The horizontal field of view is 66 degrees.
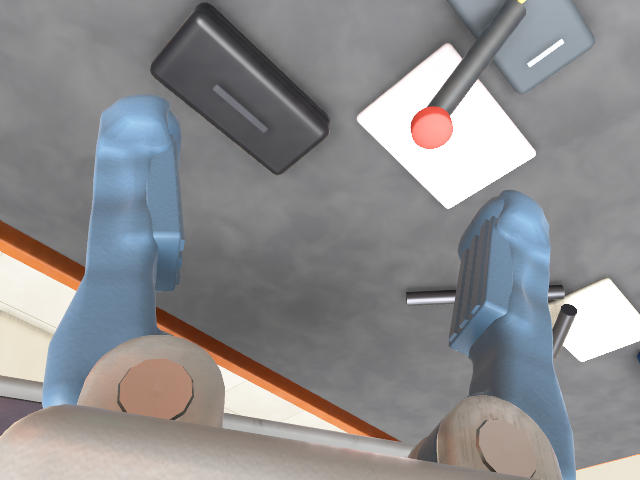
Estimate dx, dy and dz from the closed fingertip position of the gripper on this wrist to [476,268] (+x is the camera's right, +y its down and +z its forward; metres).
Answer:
(0.031, 0.021, -0.015)

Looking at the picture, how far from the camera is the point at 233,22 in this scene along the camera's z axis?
0.353 m

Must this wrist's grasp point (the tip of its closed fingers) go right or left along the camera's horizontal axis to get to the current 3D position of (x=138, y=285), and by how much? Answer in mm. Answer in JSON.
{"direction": "left", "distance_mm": 31}

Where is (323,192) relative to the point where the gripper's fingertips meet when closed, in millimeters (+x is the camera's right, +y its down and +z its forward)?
(0, -29, 334)

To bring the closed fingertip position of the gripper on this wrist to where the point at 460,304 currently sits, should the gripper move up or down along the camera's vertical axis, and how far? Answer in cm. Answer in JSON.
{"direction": "down", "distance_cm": 2.9}

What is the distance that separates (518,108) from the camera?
0.391m

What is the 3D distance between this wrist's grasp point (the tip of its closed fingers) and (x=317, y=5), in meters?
0.266

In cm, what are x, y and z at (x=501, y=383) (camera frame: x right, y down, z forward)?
(3.1, 2.4, 8.4)

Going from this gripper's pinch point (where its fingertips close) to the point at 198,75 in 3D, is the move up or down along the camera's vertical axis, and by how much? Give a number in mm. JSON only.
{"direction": "up", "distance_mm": 102}

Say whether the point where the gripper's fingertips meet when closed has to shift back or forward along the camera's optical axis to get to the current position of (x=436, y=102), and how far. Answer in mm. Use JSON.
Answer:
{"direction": "forward", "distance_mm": 190}

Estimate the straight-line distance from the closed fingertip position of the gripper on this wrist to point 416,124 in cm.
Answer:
20.1

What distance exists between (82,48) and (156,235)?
1.163 ft

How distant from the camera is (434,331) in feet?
1.957

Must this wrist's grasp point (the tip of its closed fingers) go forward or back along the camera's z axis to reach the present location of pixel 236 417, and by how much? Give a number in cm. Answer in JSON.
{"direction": "forward", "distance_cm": 19.4}

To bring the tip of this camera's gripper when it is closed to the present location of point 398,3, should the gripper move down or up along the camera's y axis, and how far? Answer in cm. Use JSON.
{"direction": "up", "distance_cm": 14.8}

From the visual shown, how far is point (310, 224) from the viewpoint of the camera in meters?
0.484

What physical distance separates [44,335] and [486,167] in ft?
6.469

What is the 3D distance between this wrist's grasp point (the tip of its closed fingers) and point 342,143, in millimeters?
305

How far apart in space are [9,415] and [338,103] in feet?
0.999

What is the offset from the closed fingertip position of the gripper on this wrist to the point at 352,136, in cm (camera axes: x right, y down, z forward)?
(2.4, -7.2, 29.2)
